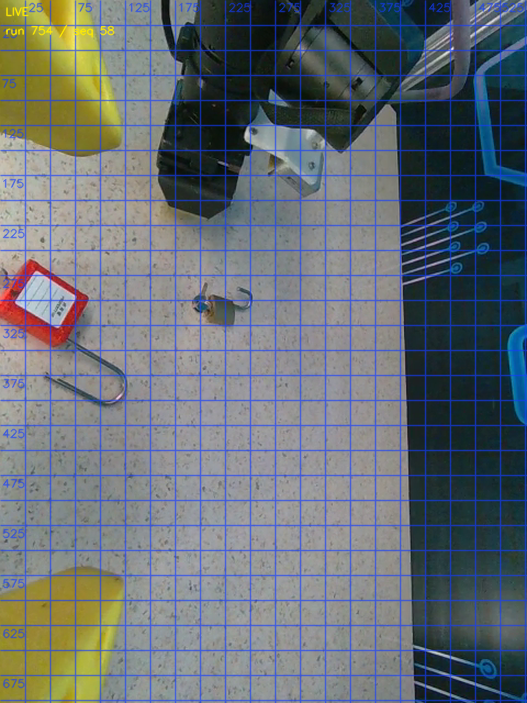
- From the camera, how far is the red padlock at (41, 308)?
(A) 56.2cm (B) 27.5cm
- (B) 27.5cm
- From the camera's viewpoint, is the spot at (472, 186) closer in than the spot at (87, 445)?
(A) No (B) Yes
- (A) No
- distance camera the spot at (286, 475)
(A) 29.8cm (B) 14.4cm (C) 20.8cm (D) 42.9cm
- (D) 42.9cm
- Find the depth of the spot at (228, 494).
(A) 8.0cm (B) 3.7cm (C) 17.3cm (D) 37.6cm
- (D) 37.6cm
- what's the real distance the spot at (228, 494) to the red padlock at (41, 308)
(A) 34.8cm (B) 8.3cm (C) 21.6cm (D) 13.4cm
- (C) 21.6cm
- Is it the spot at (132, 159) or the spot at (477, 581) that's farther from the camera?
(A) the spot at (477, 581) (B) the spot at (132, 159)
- (A) the spot at (477, 581)
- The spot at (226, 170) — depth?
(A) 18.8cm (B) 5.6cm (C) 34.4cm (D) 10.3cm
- (C) 34.4cm
